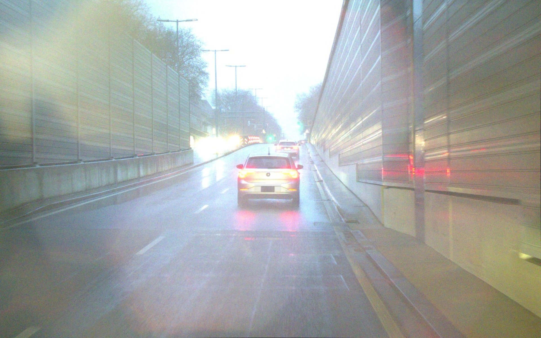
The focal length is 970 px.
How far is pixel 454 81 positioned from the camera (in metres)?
13.2

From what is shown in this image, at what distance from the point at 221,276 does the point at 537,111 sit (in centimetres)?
481

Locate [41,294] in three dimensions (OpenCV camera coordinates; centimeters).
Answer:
(-242, 137, 1029)

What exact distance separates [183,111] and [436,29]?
38503 mm

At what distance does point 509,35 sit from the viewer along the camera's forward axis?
32.4 ft

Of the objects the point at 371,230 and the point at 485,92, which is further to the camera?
the point at 371,230

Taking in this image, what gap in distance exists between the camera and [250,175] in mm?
25321

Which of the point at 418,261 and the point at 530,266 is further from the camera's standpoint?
the point at 418,261

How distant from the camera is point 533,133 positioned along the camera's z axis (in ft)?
29.3

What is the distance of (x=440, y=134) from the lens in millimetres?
14498

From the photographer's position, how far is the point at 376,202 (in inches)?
891

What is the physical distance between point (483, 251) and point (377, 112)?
1141cm

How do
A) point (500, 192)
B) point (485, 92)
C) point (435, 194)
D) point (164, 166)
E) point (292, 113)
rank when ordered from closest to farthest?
1. point (500, 192)
2. point (485, 92)
3. point (435, 194)
4. point (292, 113)
5. point (164, 166)

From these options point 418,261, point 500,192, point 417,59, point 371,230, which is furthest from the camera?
point 371,230

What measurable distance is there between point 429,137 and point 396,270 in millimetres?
3629

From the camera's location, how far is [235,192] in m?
25.2

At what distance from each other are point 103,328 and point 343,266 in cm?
531

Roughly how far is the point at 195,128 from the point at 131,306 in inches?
1948

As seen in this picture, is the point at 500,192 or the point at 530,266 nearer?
the point at 530,266

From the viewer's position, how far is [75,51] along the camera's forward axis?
2834cm

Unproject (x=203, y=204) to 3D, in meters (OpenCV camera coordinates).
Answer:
(-1.71, 1.03, 25.41)

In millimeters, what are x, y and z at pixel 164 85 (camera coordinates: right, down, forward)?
(-4927, -3769, 45881)

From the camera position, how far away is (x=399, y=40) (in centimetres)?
1813
